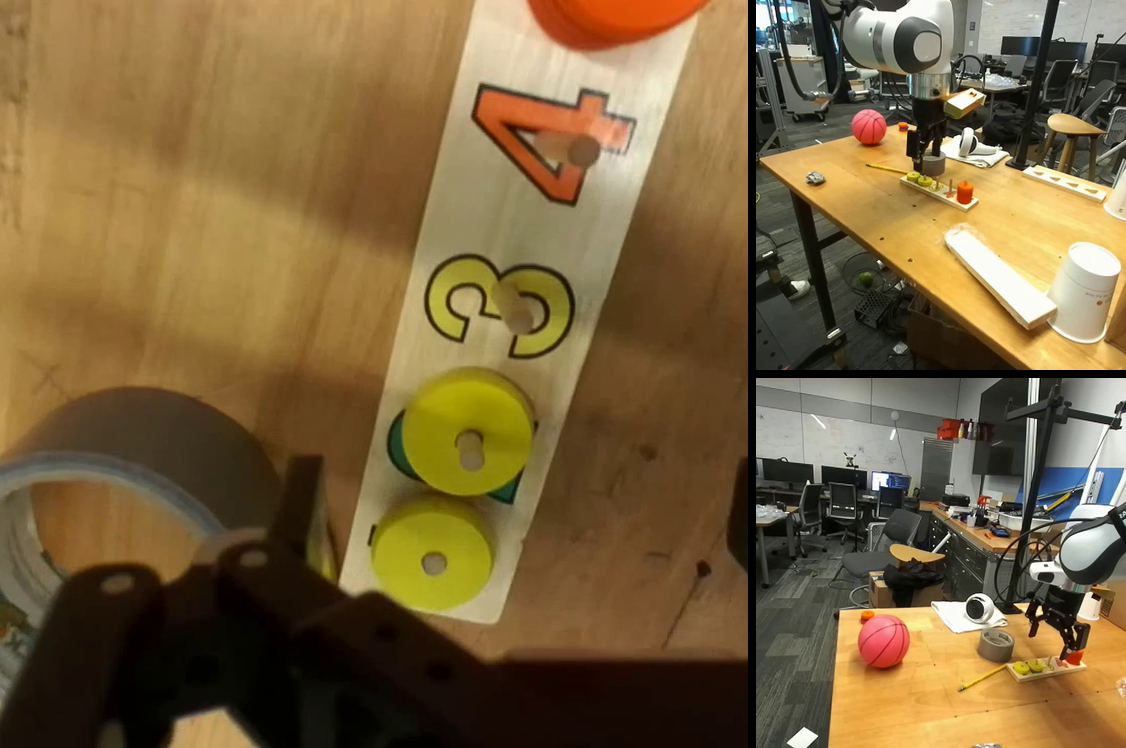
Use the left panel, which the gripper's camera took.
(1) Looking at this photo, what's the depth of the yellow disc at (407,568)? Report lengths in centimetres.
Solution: About 23.1 cm from the camera.
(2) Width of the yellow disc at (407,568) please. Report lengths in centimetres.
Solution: I'd say 3.7 cm.
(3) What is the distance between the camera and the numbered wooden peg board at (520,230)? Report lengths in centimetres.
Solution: The depth is 21.3 cm.
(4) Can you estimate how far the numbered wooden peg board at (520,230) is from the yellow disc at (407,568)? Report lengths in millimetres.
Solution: I get 105 mm.
